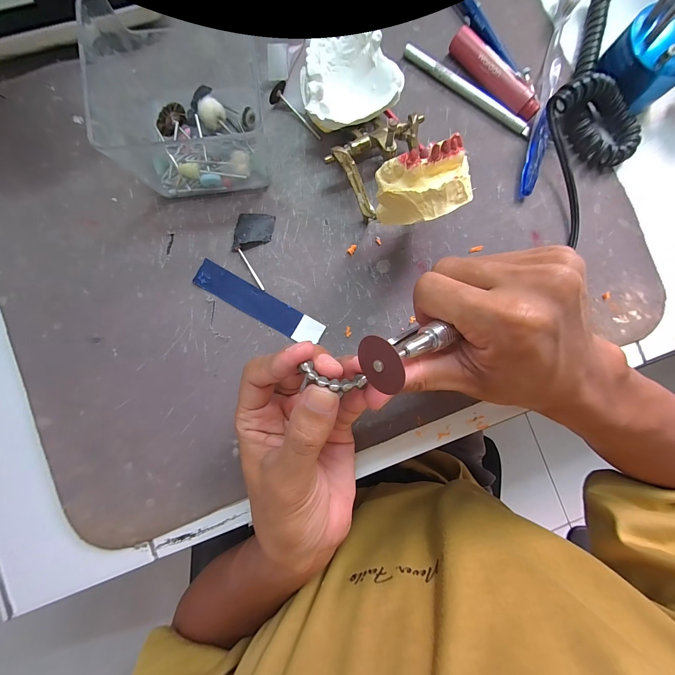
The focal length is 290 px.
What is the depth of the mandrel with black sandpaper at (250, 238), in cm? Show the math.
Edge pixels: (271, 215), (260, 289)
Actual span ~ 5.6 cm
Span in the image = sqrt((271 - 260)**2 + (289 - 215)**2) = 75 px
Distance = focal length * actual span / span in the image = 290 * 5.6 / 75 = 21.7 cm
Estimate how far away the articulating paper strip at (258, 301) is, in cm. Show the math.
Edge pixels: (197, 270), (319, 339)
Actual span ~ 10.5 cm
Span in the image = sqrt((319 - 197)**2 + (339 - 270)**2) = 140 px
Distance = focal length * actual span / span in the image = 290 * 10.5 / 140 = 21.8 cm
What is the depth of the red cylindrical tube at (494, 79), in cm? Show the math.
Edge pixels: (453, 36), (536, 114)
Actual span ~ 9.0 cm
Span in the image = sqrt((536 - 453)**2 + (114 - 36)**2) = 114 px
Distance = focal length * actual span / span in the image = 290 * 9.0 / 114 = 22.9 cm
